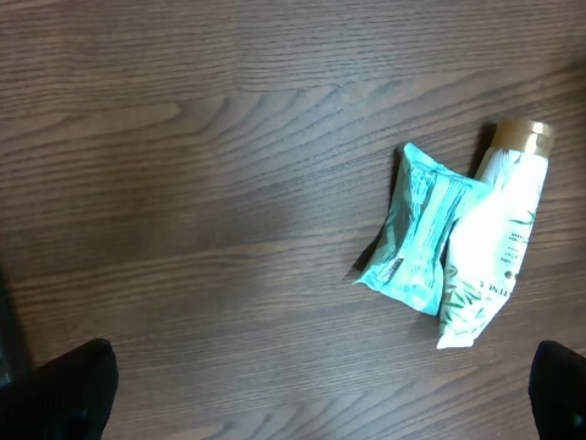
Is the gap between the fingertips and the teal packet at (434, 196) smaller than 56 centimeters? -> Yes.
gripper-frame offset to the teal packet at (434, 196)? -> Right 9.5 centimeters, down 5.2 centimeters and forward 22.9 centimeters.
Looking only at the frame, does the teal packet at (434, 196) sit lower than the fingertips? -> No.
